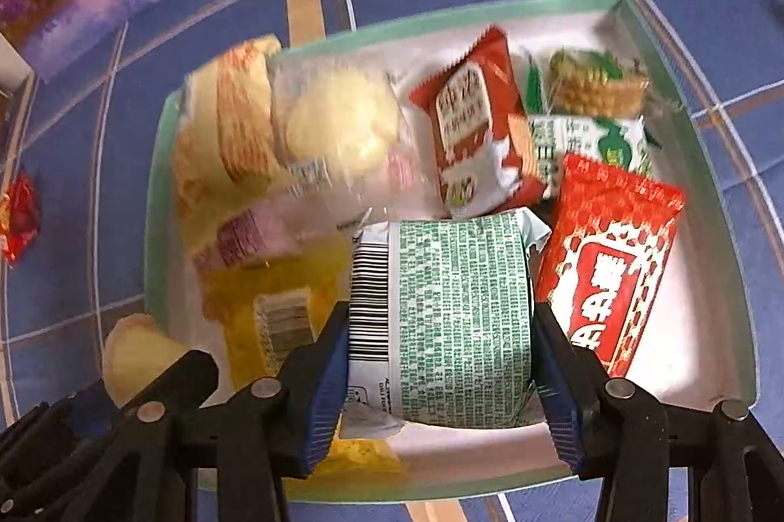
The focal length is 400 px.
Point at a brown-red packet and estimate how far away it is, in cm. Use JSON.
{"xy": [469, 101], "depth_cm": 17.4}
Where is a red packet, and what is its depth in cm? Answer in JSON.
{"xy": [608, 250], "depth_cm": 15.8}
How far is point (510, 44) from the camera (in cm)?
22.5
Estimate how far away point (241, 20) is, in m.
0.266
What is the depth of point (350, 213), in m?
0.183
